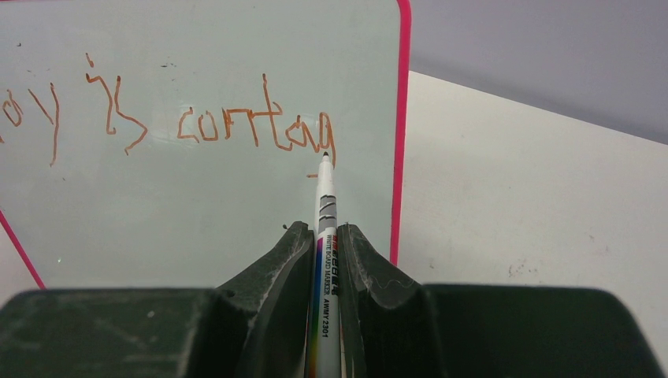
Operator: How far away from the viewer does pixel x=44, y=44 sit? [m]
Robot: 0.228 m
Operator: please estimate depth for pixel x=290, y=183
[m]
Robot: 0.247 m
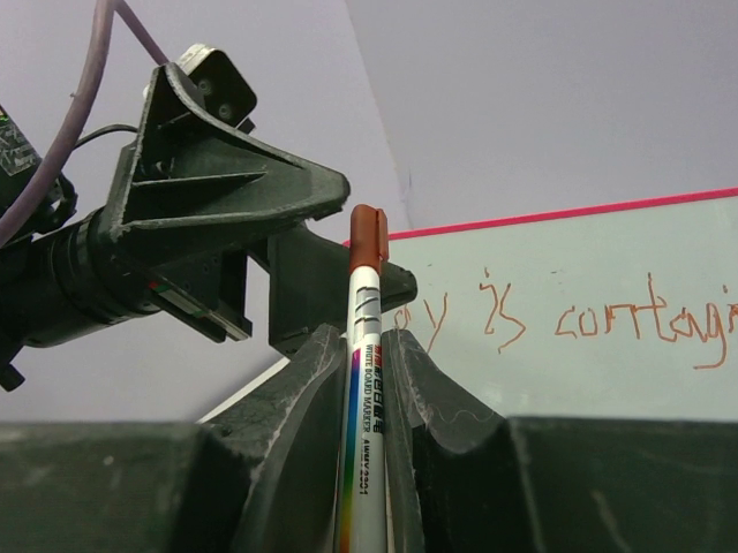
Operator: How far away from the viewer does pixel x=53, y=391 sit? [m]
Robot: 0.630 m
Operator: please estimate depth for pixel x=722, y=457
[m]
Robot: 0.031 m
